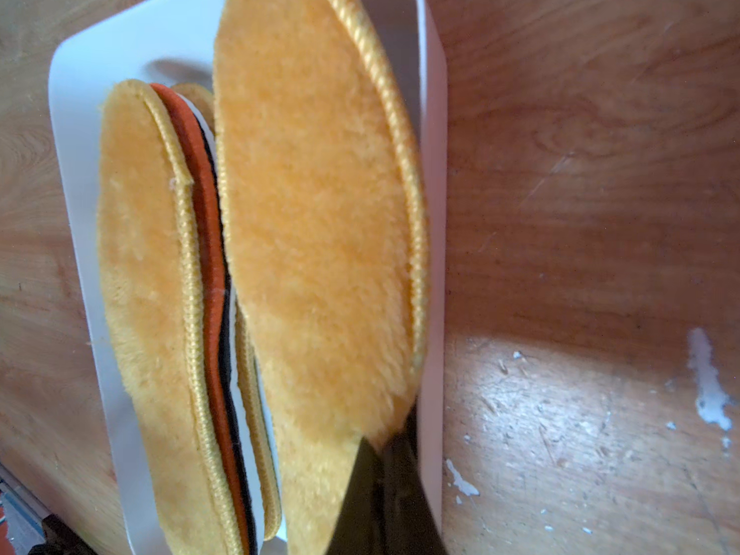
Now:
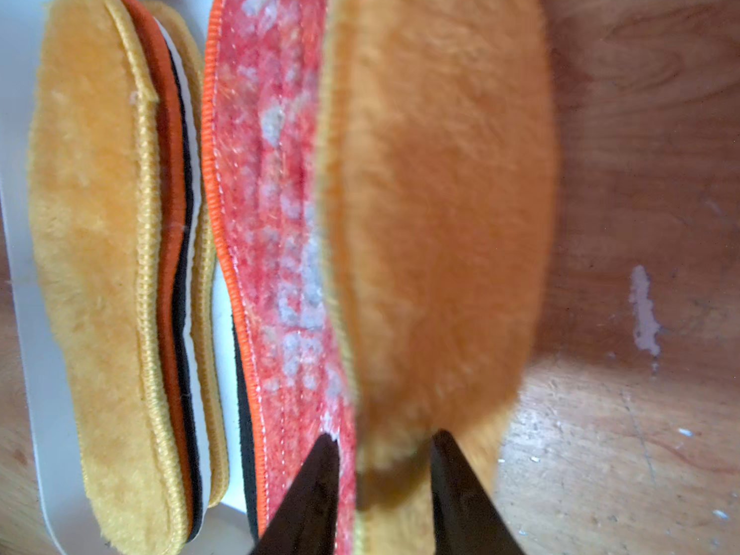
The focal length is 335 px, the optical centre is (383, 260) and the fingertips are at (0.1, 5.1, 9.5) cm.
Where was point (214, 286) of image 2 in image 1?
[252, 343]
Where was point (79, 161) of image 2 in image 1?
[134, 239]
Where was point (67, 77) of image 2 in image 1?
[120, 167]
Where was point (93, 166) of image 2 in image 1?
[145, 244]
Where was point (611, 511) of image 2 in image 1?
out of view
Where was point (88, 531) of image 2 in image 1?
out of view
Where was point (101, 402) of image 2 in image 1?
[165, 449]
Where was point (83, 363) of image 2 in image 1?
[149, 414]
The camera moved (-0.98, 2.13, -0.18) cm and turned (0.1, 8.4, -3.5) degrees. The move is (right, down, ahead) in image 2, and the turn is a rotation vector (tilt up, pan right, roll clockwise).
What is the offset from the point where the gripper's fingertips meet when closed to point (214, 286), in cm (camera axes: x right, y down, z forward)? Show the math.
Match in image 1: (252, 343)
Lens distortion: small, but non-square pixels can throw off triangulation
Estimated depth ≈ 16.3 cm
Right of the camera = (x - centre x) × depth / focal length = (214 - 383) × 16.3 / 335 = -8.2 cm
Down from the camera = (y - centre y) × depth / focal length = (286 - 260) × 16.3 / 335 = 1.3 cm
Offset = (right, down, depth) - fingertips = (-8.2, 1.3, 16.3) - (0.1, 5.1, 9.5) = (-8.3, -3.8, 6.8) cm
Between the fingers? no
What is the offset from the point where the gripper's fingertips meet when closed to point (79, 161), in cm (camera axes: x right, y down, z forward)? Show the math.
Match in image 1: (134, 239)
Lens distortion: small, but non-square pixels can throw off triangulation
Estimated depth ≈ 13.6 cm
Right of the camera ≈ -12.4 cm
Down from the camera ≈ -3.7 cm
Offset = (right, down, depth) - fingertips = (-12.4, -3.7, 13.6) - (0.1, 5.1, 9.5) = (-12.5, -8.8, 4.1) cm
Between the fingers? no
